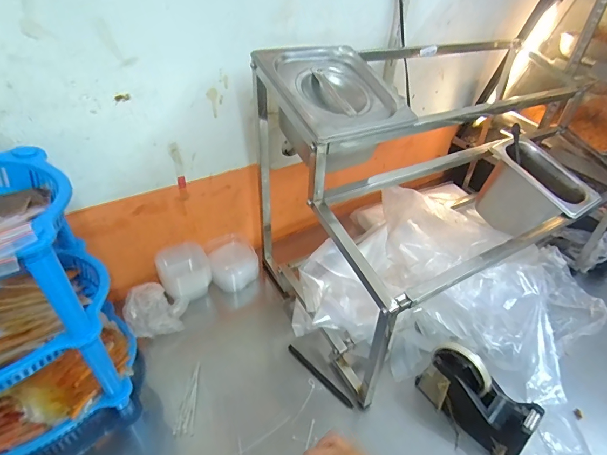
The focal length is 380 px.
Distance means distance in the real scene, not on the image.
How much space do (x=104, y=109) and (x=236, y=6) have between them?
0.22 m

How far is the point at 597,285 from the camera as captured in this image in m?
0.75

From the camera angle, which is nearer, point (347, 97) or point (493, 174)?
point (347, 97)

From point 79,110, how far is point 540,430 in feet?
2.50

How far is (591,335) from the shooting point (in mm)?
628

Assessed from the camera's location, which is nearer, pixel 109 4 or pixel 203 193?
pixel 109 4

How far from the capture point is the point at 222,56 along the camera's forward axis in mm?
550

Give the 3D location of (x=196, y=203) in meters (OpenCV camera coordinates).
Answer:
(-0.182, -0.041, 0.669)

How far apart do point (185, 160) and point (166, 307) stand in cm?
24.4

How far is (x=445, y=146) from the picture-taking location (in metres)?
1.00

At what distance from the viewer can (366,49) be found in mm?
673

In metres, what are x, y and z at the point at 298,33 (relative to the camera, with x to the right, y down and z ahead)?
(-0.006, -0.304, 0.592)

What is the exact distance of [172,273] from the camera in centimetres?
68.0

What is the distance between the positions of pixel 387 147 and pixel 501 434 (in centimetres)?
63.2

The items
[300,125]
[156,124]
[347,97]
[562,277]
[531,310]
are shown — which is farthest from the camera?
[562,277]

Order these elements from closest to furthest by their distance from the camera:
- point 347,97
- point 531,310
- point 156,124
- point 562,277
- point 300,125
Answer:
1. point 300,125
2. point 347,97
3. point 156,124
4. point 531,310
5. point 562,277

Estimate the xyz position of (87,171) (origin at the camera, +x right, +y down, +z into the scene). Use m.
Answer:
(-0.289, -0.076, 0.540)

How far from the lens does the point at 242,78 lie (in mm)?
584

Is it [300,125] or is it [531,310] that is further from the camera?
[531,310]

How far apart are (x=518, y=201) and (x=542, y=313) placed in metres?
0.20

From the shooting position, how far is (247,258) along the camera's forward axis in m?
0.72

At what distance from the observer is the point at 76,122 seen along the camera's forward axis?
500 mm

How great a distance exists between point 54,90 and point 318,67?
320mm
